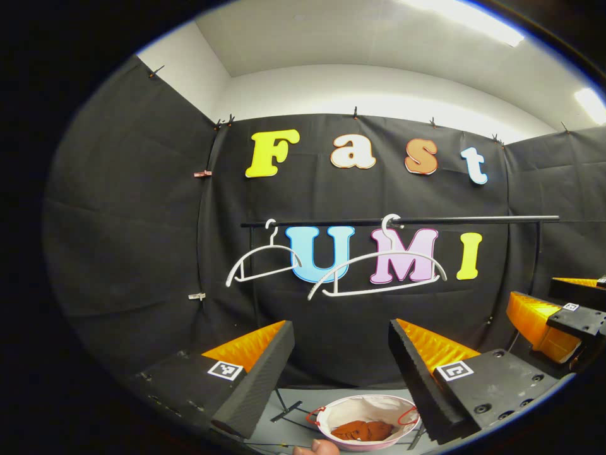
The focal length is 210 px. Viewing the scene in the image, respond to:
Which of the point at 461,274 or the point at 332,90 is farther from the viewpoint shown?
the point at 332,90

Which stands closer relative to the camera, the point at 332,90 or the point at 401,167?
the point at 401,167

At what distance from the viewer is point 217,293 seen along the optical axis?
1.03 m

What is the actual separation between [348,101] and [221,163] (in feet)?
3.13

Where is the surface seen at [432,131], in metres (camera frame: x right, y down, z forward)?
(0.756, -0.686, 0.915)

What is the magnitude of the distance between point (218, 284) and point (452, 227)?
1325 millimetres

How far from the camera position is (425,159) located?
36.07 inches

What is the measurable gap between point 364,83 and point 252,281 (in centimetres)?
170.8

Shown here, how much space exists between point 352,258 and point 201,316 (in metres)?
0.94

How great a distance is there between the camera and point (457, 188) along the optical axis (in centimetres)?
85.8

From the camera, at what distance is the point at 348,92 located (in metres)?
1.12

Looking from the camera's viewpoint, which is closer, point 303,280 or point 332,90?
point 303,280

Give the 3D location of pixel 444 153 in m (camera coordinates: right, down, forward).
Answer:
(0.794, -0.505, 0.889)

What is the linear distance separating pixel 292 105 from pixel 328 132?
423 mm

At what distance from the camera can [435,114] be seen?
956 millimetres

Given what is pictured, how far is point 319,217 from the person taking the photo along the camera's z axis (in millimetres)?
1017

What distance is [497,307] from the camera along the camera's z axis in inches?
27.78

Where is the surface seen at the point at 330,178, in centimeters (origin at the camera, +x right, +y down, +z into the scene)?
(13.8, -29.3, 102.6)

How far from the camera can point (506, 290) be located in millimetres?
681

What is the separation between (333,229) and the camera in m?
0.97

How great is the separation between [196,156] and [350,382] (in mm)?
1802
